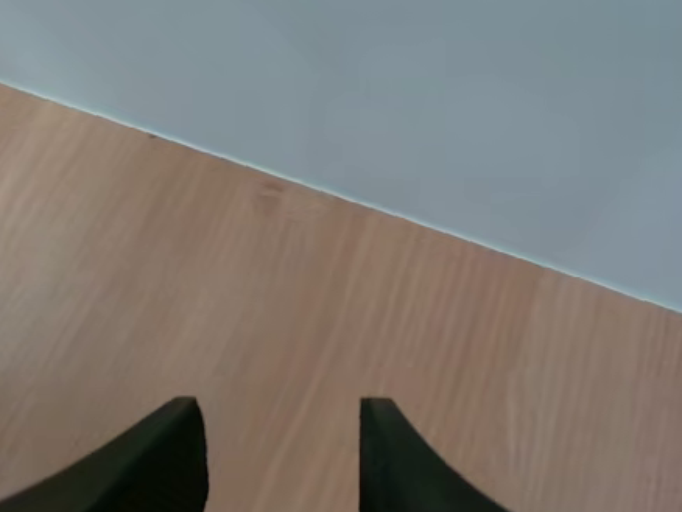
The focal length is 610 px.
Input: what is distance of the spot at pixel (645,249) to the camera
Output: Roughly 236 mm.
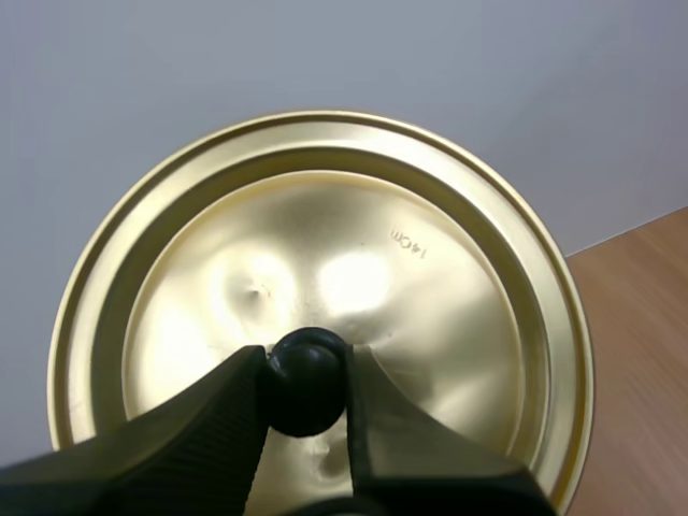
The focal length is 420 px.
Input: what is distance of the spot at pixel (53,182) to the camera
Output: Roughly 237 mm.
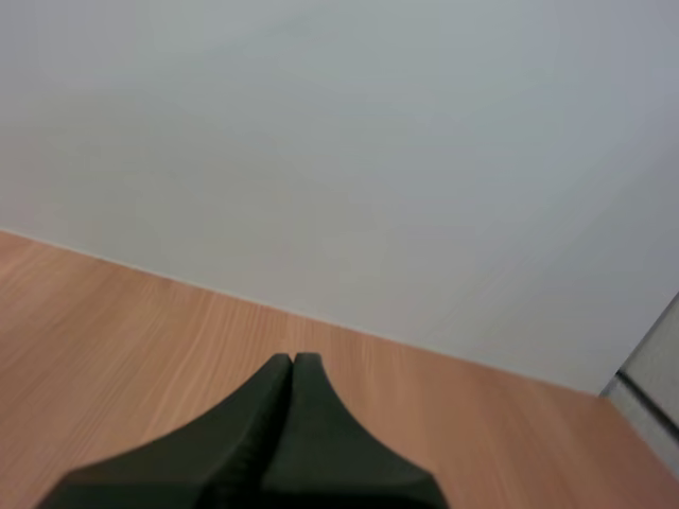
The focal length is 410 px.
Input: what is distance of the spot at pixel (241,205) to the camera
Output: Roughly 398 mm.
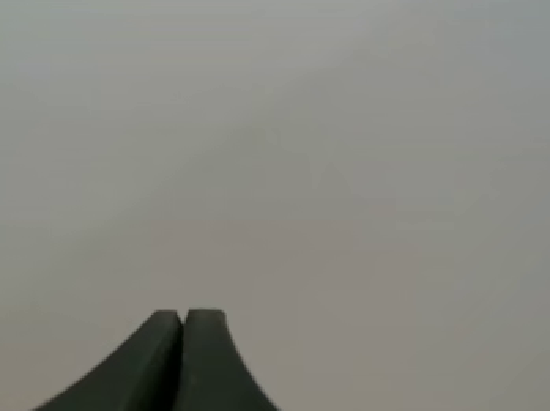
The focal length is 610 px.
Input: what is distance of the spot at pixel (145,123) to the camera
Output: Roughly 336 mm.
